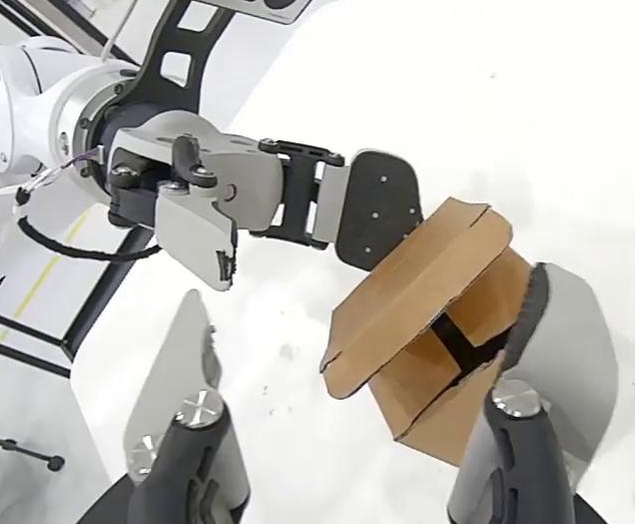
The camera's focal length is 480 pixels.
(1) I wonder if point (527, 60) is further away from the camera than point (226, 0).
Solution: Yes.
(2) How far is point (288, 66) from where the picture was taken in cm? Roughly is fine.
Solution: Around 63 centimeters.
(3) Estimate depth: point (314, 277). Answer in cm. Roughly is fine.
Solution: Around 39 centimeters.
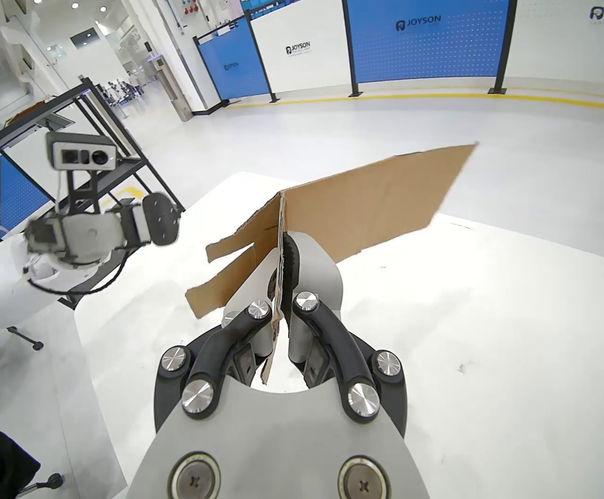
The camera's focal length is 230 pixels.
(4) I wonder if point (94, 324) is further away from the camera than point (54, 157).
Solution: Yes.
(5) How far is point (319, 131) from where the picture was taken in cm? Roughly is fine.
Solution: Around 227 centimeters.
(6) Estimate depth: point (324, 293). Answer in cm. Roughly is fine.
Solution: Around 9 centimeters.
